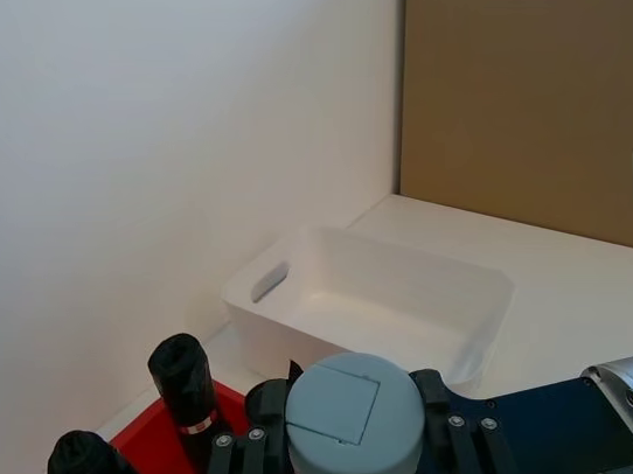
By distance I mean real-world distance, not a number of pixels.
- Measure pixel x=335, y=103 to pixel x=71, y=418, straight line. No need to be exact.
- 565 mm
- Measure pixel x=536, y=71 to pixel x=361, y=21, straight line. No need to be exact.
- 300 mm
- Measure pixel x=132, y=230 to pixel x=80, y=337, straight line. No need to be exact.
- 120 mm
